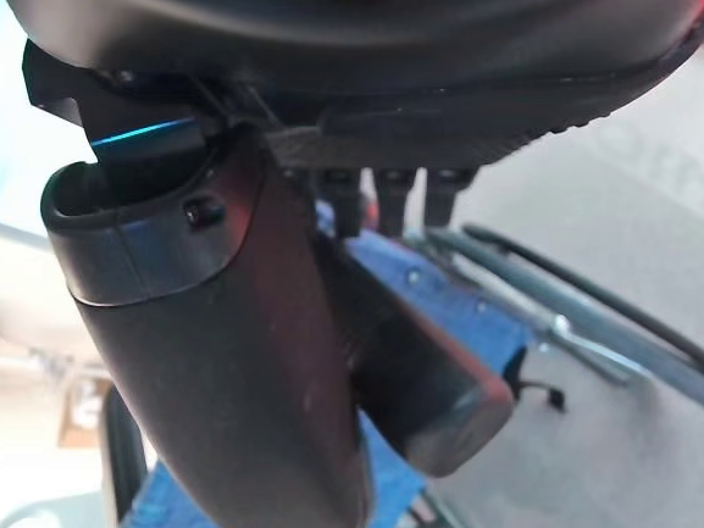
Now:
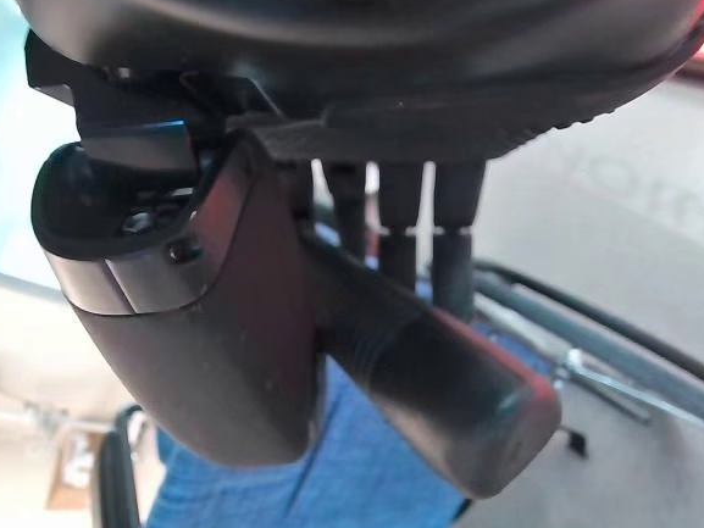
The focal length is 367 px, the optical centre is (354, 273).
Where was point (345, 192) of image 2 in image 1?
moved
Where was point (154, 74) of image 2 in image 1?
on the gripper
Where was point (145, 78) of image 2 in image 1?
on the gripper
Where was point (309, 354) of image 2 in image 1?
on the gripper
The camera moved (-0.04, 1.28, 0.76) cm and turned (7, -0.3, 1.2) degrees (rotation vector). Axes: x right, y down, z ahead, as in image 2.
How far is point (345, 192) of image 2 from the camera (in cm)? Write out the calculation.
In image 1: it moved, so can't triangulate
Depth by eye ≈ 11.9 cm
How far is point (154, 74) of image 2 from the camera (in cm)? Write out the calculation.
In image 1: it moves with the camera, so can't triangulate
Depth by eye ≈ 5.3 cm
